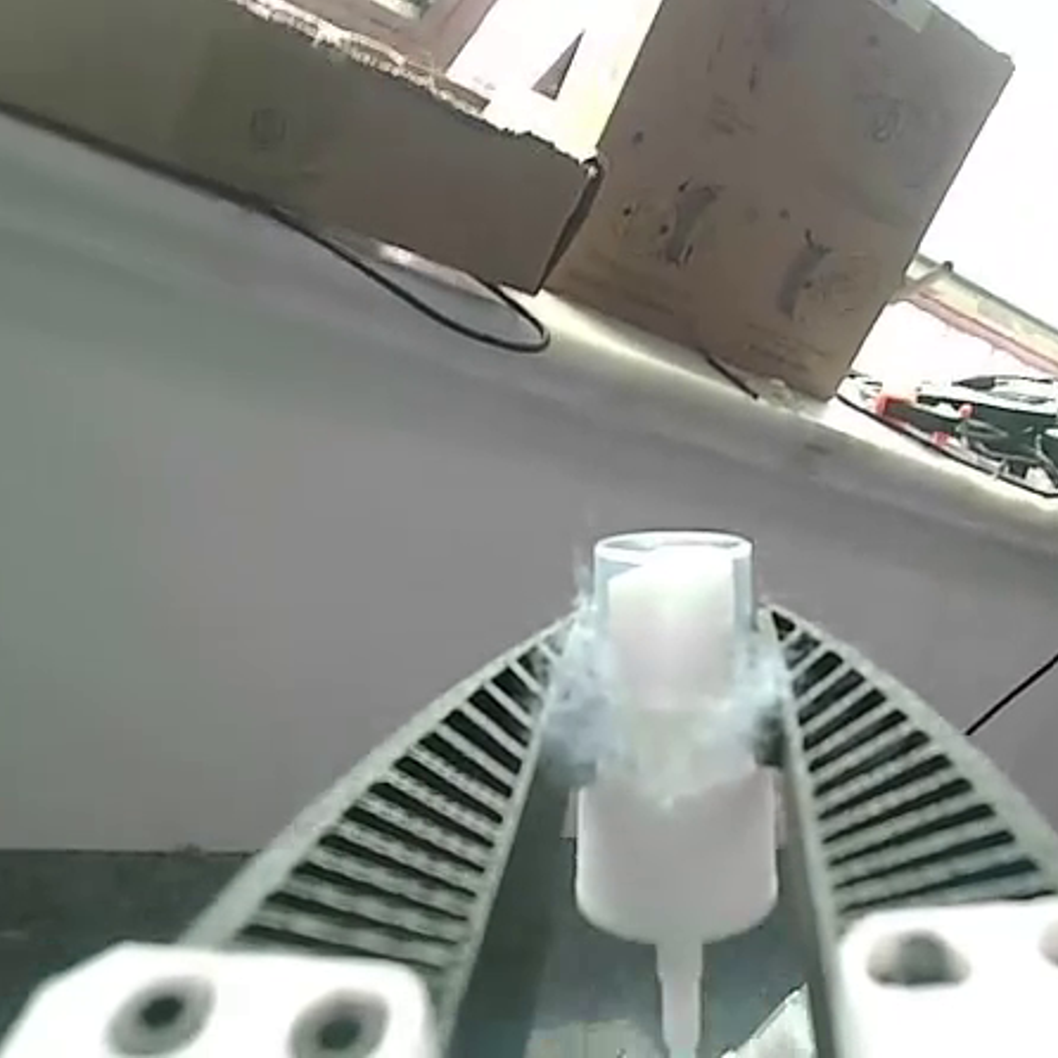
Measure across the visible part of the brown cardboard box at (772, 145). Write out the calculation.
True size ≈ 17.8 cm
Endpoints: (585, 45), (924, 226)
Apparent size = √((924 - 585)² + (226 - 45)²) = 384 px
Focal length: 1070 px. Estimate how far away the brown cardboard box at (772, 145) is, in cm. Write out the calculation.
Distance from the camera = focal length · true size / apparent size = 1070 · 17.8 / 384 = 49.6 cm
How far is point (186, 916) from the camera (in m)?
0.44
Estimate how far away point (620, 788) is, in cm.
12.2
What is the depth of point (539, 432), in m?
0.46
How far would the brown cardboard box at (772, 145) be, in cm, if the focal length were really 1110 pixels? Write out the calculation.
Distance from the camera = focal length · true size / apparent size = 1110 · 17.8 / 384 = 51.5 cm
